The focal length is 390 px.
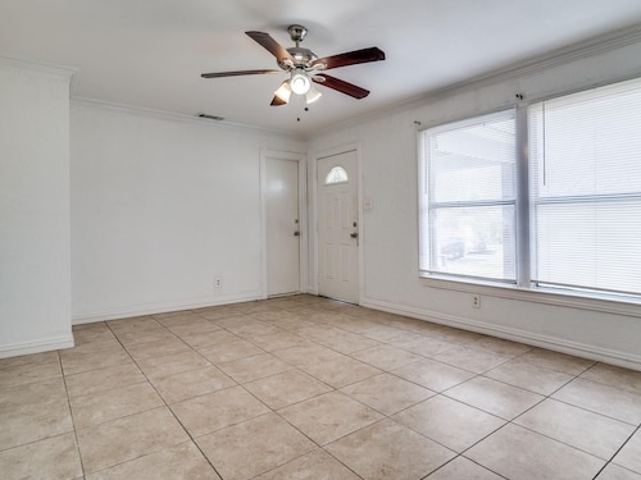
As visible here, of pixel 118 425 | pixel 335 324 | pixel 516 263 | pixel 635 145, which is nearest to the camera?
pixel 118 425

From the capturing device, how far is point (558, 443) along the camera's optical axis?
1.88 metres

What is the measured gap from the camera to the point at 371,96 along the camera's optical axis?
4039 millimetres

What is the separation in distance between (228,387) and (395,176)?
2.90 meters

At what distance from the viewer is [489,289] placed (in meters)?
3.54

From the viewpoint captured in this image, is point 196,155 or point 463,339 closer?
point 463,339

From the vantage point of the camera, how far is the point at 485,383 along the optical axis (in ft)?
8.44

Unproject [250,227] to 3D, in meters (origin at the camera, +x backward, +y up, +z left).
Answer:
(-5.34, 0.18, 0.94)

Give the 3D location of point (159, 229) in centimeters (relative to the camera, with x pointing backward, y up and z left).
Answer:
(-468, 13, 189)

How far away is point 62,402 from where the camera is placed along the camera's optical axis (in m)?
2.46

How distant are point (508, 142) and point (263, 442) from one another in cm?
305

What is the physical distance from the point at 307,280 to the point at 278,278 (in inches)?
18.3

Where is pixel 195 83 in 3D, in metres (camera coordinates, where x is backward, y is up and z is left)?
(-3.68, 1.48, 1.17)

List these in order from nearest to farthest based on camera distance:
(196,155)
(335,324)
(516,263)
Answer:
(516,263), (335,324), (196,155)

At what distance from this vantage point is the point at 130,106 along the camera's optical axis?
4.38 meters

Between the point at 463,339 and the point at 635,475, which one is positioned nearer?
the point at 635,475

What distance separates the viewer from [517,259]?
3.34 meters

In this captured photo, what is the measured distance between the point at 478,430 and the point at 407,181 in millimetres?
2839

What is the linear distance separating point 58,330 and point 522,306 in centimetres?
398

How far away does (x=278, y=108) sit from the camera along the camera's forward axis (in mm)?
4443

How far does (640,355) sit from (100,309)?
4910mm

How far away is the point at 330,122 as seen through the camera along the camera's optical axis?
5.06 m

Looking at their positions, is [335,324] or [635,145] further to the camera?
[335,324]
